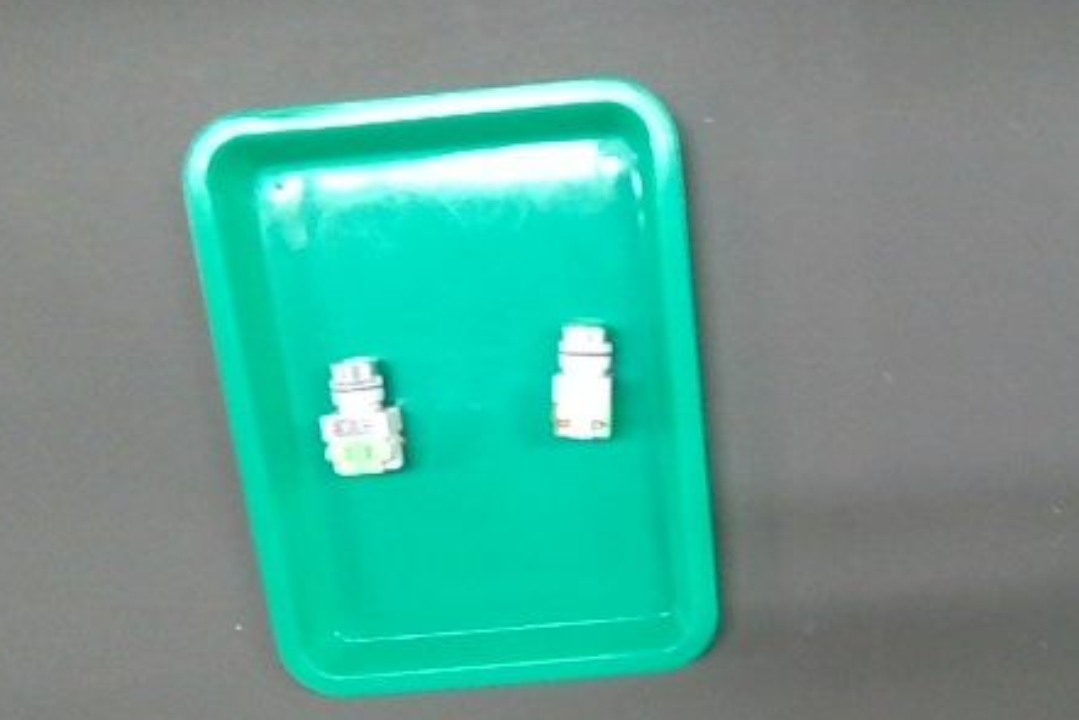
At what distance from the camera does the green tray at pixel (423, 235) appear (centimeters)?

~53.3 cm

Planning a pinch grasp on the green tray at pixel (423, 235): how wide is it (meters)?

~0.267 m

